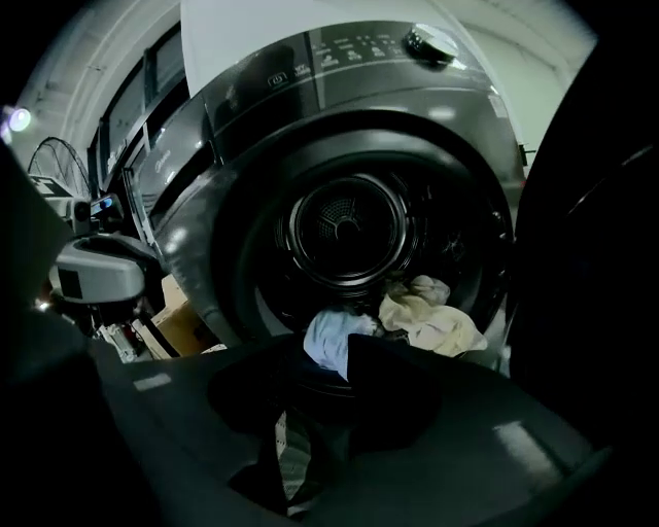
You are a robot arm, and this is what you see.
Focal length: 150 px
The scene depth at the point at 304,261 is 0.661 metres.
Measured from the camera, the crumpled pale-blue garment at 330,338 is 0.276 metres away.
The crumpled pale-blue garment at 330,338 and the point at 304,261 sit about 0.422 metres from each other.
The distance between the lens and the point at 422,141 is 0.122 metres.
The range from the camera to the point at 251,153 is 0.126 metres.
Looking through the camera, the point at 240,163 is about 0.129 metres away.
In the depth comparison of the point at 337,208 and the point at 240,325, the closer one is the point at 240,325.
